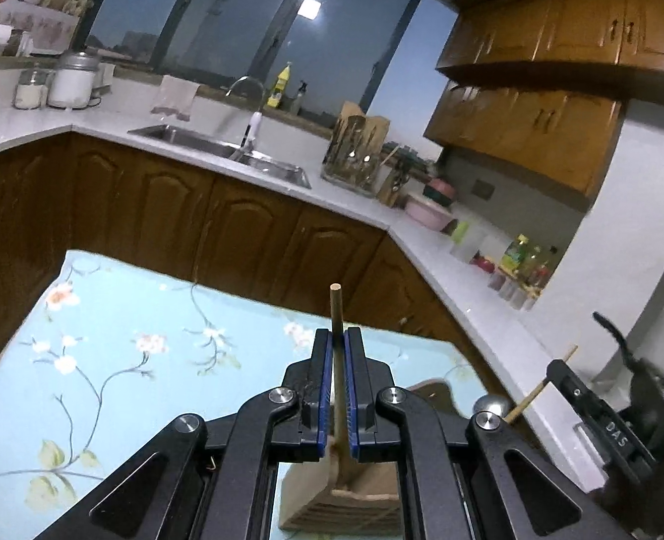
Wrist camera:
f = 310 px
(1) is the spot at <326, 259> closer than 2.1 metres to the camera
Solution: yep
(2) Give the 3D distance separating the spot at <357, 309> and the spot at <354, 288>. Report lengths in meters.
Solution: 0.1 metres
(3) Where along the depth axis is the spot at <354, 288>, counting from the camera? Report lengths in meters.
Solution: 1.4 metres
(4) Say how far the spot at <457, 230> is from the spot at <557, 101>. Report lengths in meters.
Solution: 0.7 metres
(5) Who is nearer to the camera, the spot at <557, 101> or the spot at <357, 309>?
Solution: the spot at <557, 101>
(6) What distance separates the spot at <235, 162> from the camera? Report lengths in meters.
Solution: 1.1 metres
(7) Length of the straight line joining the spot at <235, 162> and the spot at <332, 263>? Report lengths in meters.
Solution: 0.6 metres
